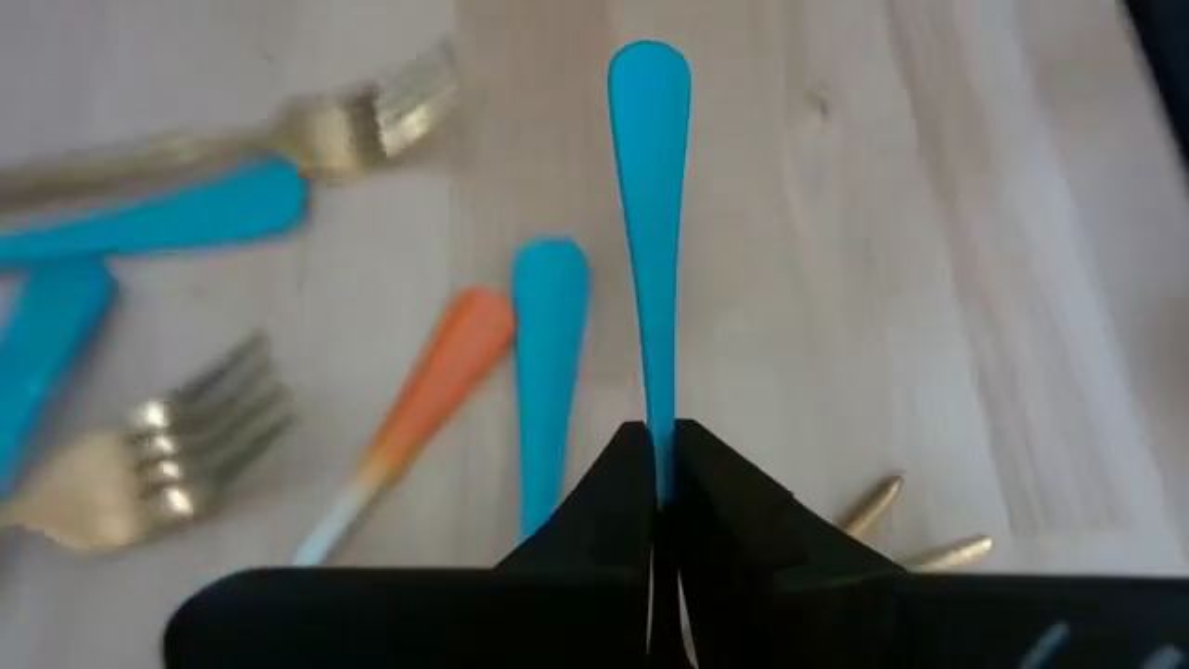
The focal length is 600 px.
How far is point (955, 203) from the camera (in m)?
0.177
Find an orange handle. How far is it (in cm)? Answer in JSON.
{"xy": [476, 327], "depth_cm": 14.7}
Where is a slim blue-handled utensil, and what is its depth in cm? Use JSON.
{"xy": [550, 275], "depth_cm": 15.4}
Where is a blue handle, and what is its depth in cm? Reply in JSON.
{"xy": [67, 290], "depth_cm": 13.8}
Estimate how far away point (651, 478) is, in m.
0.082
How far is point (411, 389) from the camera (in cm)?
14.2
